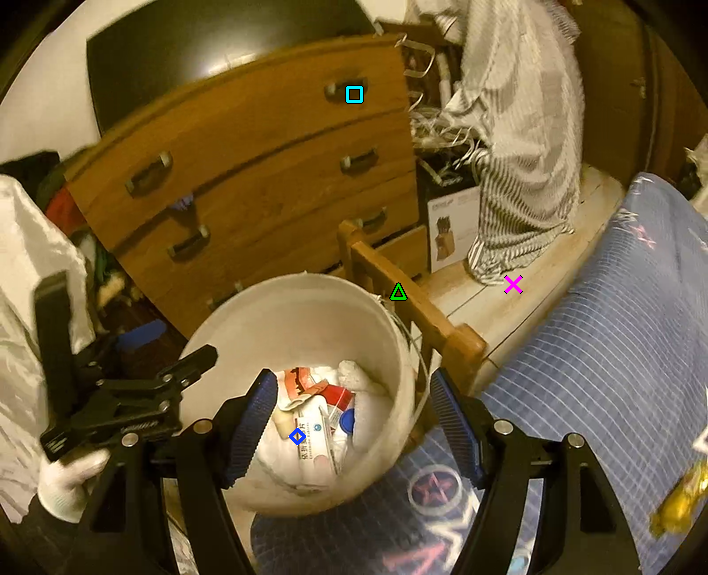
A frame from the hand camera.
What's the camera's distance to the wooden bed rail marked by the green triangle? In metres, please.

0.320 m

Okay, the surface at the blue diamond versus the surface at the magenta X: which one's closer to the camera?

the surface at the blue diamond

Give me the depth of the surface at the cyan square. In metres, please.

0.548 m

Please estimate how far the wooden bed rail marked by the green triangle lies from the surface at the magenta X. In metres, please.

0.915 m

